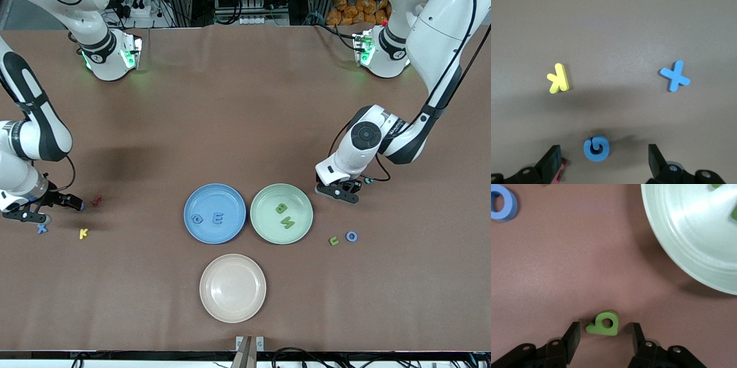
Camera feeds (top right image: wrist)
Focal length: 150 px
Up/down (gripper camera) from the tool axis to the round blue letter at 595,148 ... down
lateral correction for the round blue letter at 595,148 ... left
